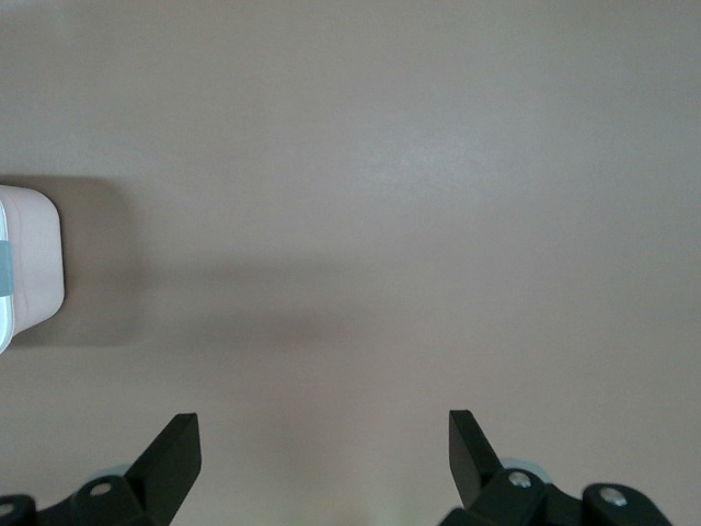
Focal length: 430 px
**From this vantage point, how far off is point 640,427? Use a full sentence.**
The distance between the camera and point 640,427 comes out to 653 millimetres.

**From this vantage point, how far off is point 152,331? Use a full sentence.**
The distance between the camera and point 152,331 comes out to 648 millimetres.

**From this vantage point, how far off is point 223,372? Use a full sentence.**
The distance between the camera and point 223,372 comes out to 655 millimetres.

**From this vantage point, how far off is point 11,281? Use a full sentence.**
The distance between the camera and point 11,281 comes out to 500 millimetres.

**From this vantage point, how far off is point 48,130? Use a full sentence.**
The distance between the camera and point 48,130 comes out to 606 millimetres.

**From this vantage point, how far off is point 328,300? Use a full sentence.**
The distance between the camera and point 328,300 comes out to 635 millimetres.

**how far is point 223,372 from point 640,427 in real life
Use a full sentence.**
Measured point to point, point 640,427 and point 223,372 are 653 millimetres apart.

**What's the z-distance of point 50,103 from the camera? Tell me briefly.**
The image puts point 50,103 at a depth of 600 millimetres.

